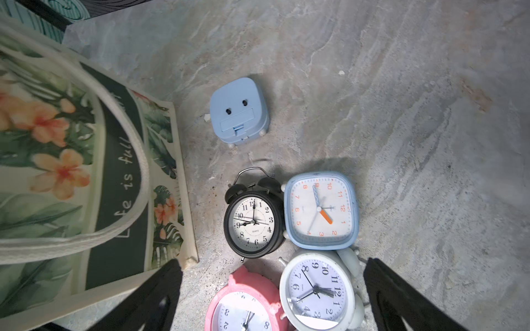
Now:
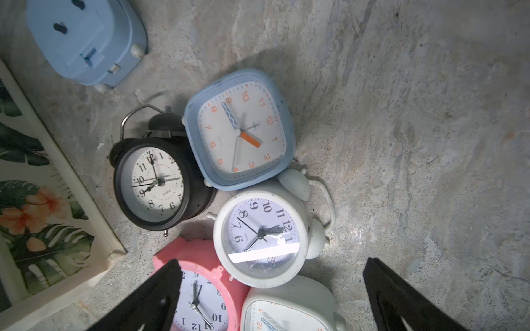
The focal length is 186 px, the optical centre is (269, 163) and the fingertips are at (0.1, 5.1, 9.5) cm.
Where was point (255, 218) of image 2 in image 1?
[313, 276]
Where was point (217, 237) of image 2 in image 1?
[283, 279]
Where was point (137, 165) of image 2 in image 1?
[241, 204]
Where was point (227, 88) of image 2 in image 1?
[318, 177]
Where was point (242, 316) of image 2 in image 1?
out of view
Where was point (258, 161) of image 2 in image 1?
[327, 233]
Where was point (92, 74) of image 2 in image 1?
[232, 139]
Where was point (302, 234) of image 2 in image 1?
[350, 303]
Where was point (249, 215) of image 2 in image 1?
[310, 271]
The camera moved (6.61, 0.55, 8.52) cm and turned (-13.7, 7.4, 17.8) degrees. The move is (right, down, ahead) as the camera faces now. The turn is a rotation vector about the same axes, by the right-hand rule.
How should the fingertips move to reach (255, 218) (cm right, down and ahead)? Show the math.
Match in image 1: (313, 276)
Lens distortion: small
With the camera's turn undone = (313, 276) rotated by (13.7, -7.4, -17.8) degrees = (307, 208)
Disparity in x = 307 - 255 = 52 px
Pixels from centre = 307 - 269 = 38 px
Depth = (focal length · move right - pixels from centre · move ahead) / disparity = (186 · 6.61 - 38 · 8.52) / 52 = (1229.46 - 323.76) / 52 = 905.7 / 52 = 17.4 cm
Right of the camera ≈ -1.3 cm
Down from the camera ≈ 4.8 cm
Offset = (right, down, depth) - fingertips = (-1.3, 4.8, 17.4) - (0.1, 5.1, 9.5) = (-1.4, -0.3, 7.9) cm
Between the fingers? no
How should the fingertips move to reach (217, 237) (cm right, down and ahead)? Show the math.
Match in image 1: (283, 279)
Lens distortion: small
With the camera's turn undone = (283, 279) rotated by (13.7, -7.4, -17.8) degrees = (283, 219)
Disparity in x = 283 - 217 = 66 px
Pixels from centre = 283 - 269 = 14 px
Depth = (focal length · move right - pixels from centre · move ahead) / disparity = (186 · 6.61 - 14 · 8.52) / 66 = (1229.46 - 119.28) / 66 = 1110.18 / 66 = 16.8 cm
Right of the camera ≈ -4.8 cm
Down from the camera ≈ 6.2 cm
Offset = (right, down, depth) - fingertips = (-4.8, 6.2, 16.8) - (0.1, 5.1, 9.5) = (-4.9, 1.1, 7.3) cm
Between the fingers? no
